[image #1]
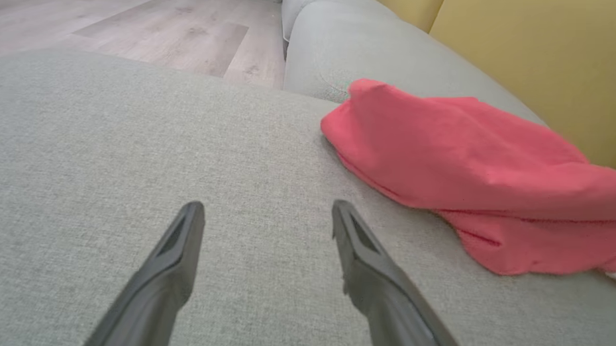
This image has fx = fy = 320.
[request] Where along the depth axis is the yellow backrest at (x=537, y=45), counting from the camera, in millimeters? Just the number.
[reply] 938
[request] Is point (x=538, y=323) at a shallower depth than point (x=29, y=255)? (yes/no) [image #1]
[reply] No
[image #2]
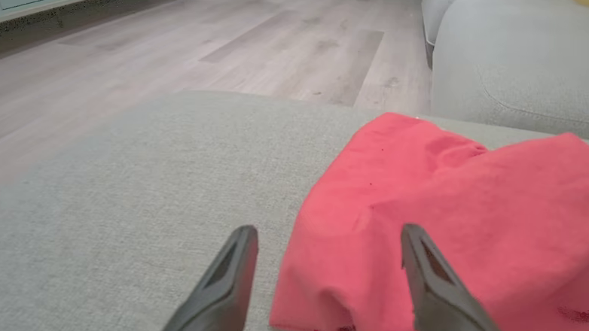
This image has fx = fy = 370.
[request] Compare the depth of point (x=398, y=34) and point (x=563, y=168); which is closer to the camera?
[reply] point (x=563, y=168)
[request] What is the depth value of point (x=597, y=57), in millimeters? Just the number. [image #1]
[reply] 766
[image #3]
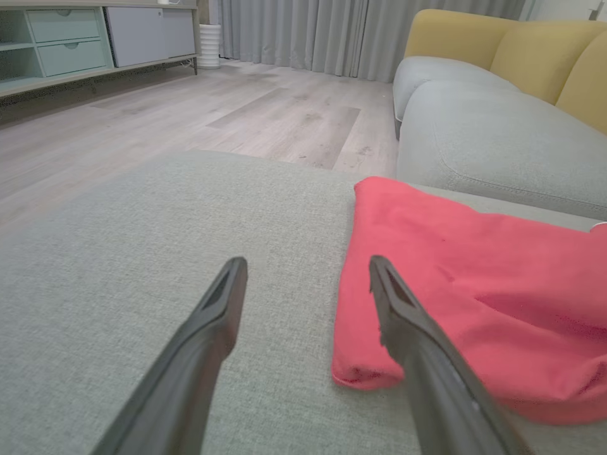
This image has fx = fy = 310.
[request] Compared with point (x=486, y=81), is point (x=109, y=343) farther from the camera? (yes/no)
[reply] No
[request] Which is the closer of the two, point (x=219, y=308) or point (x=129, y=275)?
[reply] point (x=219, y=308)
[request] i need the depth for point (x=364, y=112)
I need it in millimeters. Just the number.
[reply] 2205
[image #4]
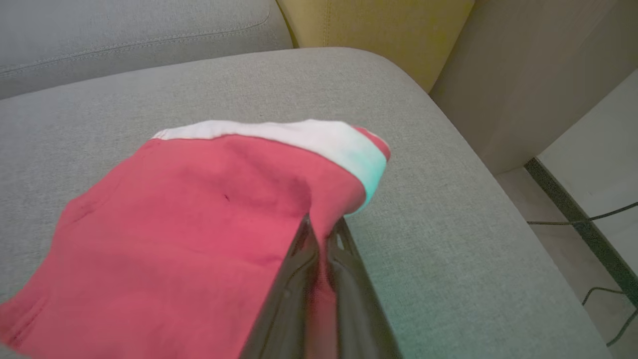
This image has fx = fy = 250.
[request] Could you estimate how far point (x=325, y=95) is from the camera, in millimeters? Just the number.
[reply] 262
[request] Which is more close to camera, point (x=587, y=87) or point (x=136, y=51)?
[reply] point (x=136, y=51)
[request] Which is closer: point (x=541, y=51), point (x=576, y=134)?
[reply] point (x=541, y=51)
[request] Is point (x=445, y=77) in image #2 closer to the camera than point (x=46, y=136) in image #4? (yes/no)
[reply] No
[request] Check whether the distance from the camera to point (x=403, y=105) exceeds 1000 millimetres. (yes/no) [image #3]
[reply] Yes
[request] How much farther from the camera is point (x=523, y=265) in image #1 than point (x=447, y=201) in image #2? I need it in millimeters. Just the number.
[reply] 72
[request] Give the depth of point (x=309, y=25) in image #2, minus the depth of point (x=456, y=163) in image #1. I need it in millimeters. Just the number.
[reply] 2091
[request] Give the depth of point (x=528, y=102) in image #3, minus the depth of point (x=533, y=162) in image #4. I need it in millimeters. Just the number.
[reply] 335
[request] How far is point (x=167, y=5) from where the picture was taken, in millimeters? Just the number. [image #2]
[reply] 2630
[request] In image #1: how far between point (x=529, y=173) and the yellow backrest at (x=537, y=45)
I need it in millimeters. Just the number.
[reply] 904
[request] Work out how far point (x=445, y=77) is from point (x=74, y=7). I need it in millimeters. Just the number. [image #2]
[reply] 2375
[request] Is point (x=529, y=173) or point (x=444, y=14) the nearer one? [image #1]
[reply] point (x=529, y=173)
